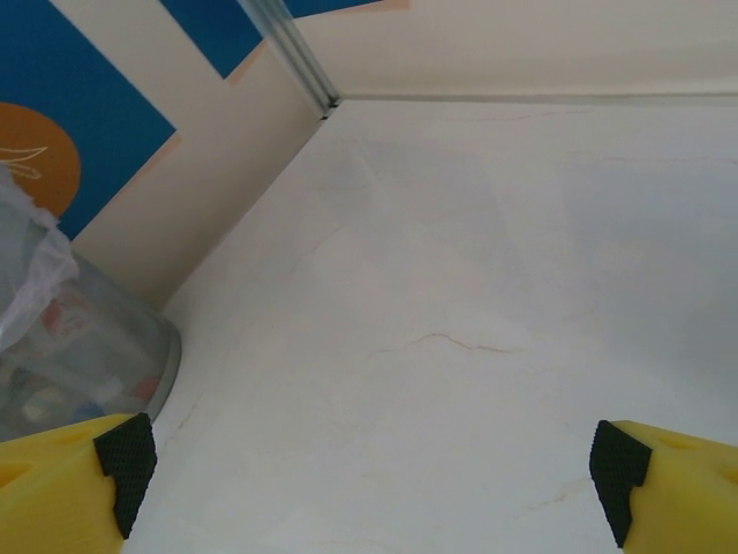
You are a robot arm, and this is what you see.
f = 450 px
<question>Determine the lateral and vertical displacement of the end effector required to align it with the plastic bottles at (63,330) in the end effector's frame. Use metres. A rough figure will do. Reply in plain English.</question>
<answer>The alignment correction needed for the plastic bottles at (63,330) in the gripper's frame is 0.30 m left and 0.17 m down.</answer>
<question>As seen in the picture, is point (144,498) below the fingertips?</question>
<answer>Yes.</answer>
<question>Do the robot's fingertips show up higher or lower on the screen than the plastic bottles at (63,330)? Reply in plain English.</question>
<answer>In the image, the robot's fingertips appear lower than the plastic bottles at (63,330).</answer>
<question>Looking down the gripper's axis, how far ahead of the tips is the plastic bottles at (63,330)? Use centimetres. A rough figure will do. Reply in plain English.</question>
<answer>Depth-wise, along the approach, the plastic bottles at (63,330) lies in front of the fingers by 29 cm.</answer>
